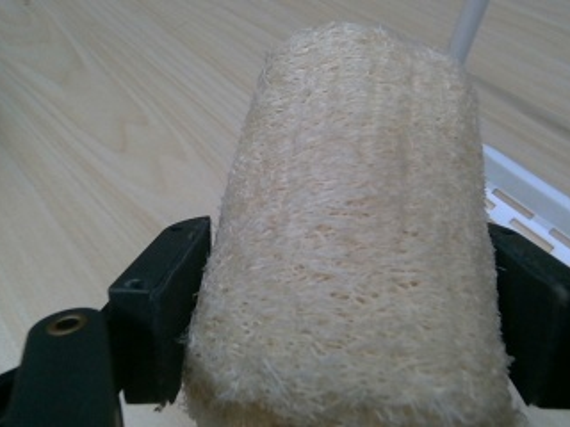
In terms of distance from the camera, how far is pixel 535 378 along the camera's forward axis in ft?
0.22

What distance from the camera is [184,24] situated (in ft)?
0.94

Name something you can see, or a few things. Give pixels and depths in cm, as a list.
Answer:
- pale tan loofah sponge [351, 232]: 5.7 cm

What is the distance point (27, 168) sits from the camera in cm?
22.1

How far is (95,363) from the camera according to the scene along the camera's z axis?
0.05 meters

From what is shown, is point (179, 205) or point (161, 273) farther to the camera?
point (179, 205)

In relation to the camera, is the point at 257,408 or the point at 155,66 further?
the point at 155,66

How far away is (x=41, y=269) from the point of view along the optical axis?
0.19 meters

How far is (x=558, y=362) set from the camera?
0.206 feet

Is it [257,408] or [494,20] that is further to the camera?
[494,20]

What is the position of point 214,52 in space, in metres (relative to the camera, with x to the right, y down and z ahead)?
(-0.048, -0.111, 0.267)

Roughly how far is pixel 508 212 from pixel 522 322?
135 mm

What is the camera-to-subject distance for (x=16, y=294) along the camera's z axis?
181 millimetres

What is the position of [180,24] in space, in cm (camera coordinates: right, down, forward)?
(-7.7, -14.0, 28.6)

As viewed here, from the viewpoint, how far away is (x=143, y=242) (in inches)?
7.53

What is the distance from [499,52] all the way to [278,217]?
0.26 meters

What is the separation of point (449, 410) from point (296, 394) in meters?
0.02

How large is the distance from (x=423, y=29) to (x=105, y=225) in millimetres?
244
